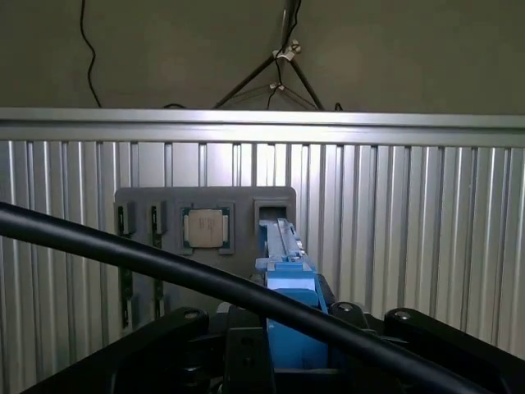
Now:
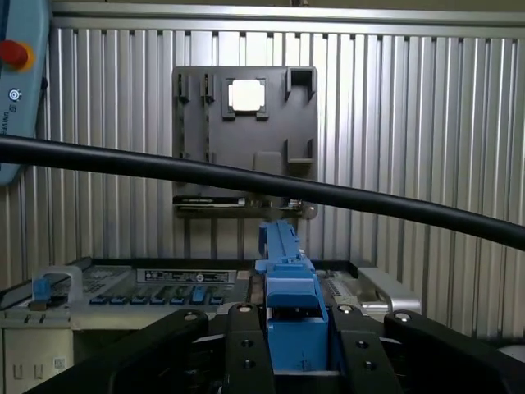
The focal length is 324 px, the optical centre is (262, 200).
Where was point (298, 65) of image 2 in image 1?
[271, 185]
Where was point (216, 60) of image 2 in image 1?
[169, 179]
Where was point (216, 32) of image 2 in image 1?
[170, 143]
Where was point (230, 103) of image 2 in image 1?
[186, 238]
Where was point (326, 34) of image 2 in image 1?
[306, 144]
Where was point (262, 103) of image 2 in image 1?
[226, 239]
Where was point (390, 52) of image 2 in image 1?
[387, 165]
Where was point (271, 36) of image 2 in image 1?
[239, 147]
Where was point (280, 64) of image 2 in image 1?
[249, 183]
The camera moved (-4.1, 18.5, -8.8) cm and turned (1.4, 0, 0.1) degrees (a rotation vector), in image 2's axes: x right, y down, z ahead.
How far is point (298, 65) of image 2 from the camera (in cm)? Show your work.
In image 1: (271, 185)
Lens distortion: small
Without the rotation = (271, 185) rotated by (-1.4, 0, -0.1) degrees = (271, 193)
Disparity in y = 193 - 65 = 128 px
Pixels from centre = 193 - 200 = -7 px
Depth = (focal length × move down - pixels from centre × move ahead) / disparity = (324 × 18.5 - (-7) × (-8.8)) / 128 = (5994 - 61.6) / 128 = 5932.4 / 128 = 46.3 cm
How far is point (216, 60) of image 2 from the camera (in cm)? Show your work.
In image 1: (169, 179)
Lens distortion: small
Without the rotation = (169, 179) rotated by (-1.4, 0, -0.1) degrees = (169, 187)
Disparity in y = 187 - 60 = 127 px
Pixels from centre = 187 - 200 = -13 px
Depth = (focal length × move down - pixels from centre × move ahead) / disparity = (324 × 18.5 - (-13) × (-8.8)) / 127 = (5994 - 114.4) / 127 = 5879.6 / 127 = 46.3 cm
